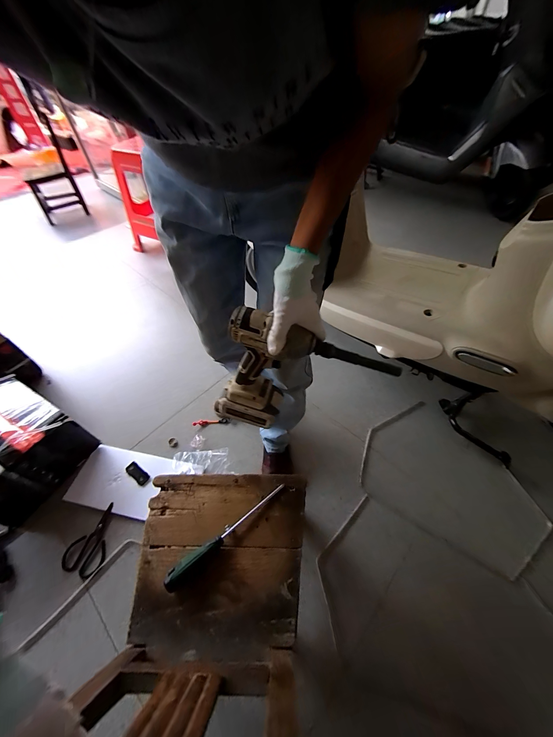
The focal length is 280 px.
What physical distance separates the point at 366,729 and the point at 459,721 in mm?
191

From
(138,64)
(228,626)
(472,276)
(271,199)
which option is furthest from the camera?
(472,276)

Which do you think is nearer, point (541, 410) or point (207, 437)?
point (541, 410)

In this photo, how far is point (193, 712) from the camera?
0.300 m

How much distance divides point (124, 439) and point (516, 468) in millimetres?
2135

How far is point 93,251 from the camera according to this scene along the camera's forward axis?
7.325 ft

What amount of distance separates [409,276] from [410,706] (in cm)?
106.6

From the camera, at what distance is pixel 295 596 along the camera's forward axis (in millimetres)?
463

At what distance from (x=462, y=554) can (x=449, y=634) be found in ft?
0.571

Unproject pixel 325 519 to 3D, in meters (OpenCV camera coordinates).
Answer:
(0.141, 0.430, 0.789)

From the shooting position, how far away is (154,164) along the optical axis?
0.414 meters

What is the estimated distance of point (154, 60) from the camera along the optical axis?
147 millimetres

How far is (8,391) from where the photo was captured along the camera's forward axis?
0.836 m

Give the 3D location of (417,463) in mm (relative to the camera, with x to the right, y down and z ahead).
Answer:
(448, 301, 876)

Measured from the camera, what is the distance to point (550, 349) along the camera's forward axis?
0.587m

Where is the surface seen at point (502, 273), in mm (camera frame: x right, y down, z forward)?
(547, -230, 667)

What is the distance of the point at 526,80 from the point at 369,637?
9.213 feet

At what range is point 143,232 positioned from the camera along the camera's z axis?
1.638 metres

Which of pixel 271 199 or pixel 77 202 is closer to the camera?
pixel 271 199

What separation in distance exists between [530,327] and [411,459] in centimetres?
48.8

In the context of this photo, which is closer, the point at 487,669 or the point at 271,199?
the point at 271,199

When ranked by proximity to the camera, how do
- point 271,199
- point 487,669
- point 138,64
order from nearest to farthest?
1. point 138,64
2. point 271,199
3. point 487,669

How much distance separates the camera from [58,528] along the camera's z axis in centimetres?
77.2
